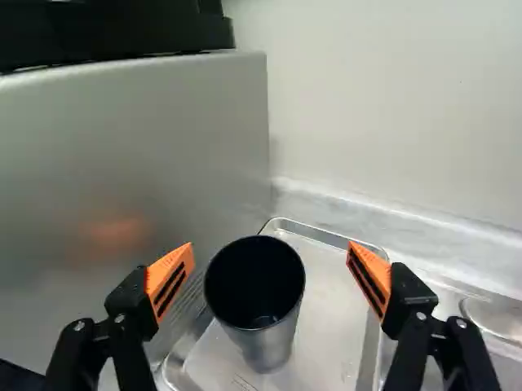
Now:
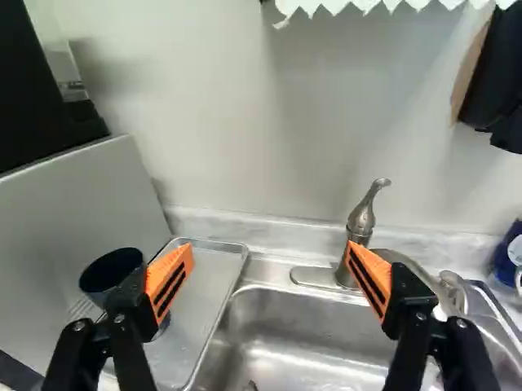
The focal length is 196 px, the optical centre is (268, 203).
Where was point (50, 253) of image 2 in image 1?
[155, 228]
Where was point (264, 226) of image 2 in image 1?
[422, 225]
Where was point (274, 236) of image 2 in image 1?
[432, 244]
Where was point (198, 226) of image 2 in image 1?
[309, 207]
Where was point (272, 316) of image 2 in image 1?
hidden
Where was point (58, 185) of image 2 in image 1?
[177, 110]
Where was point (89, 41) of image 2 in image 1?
out of view
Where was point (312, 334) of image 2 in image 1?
out of view
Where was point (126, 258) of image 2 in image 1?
[258, 252]
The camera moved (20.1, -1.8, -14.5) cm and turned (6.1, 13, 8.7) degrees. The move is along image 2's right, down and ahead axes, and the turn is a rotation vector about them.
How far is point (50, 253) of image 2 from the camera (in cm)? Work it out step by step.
Match in image 1: (155, 228)
Lens distortion: too large to triangulate
Depth ≈ 29.0 cm
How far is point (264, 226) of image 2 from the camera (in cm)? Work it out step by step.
Match in image 1: (422, 225)
Lens distortion: small
Corrected for the turn = (422, 225) rotated by (-6.1, -13, -8.7) degrees = (364, 224)
Parallax in x = 364 − 264 = 100 px
Pixels from centre = 364 − 268 = 96 px
Depth = (focal length × move right − pixels from centre × move ahead) ÷ parallax = (196 × 20.1 − 96 × (-14.5)) ÷ 100 = (3939.6 − (-1392)) ÷ 100 = 5331.6 ÷ 100 = 53.3 cm
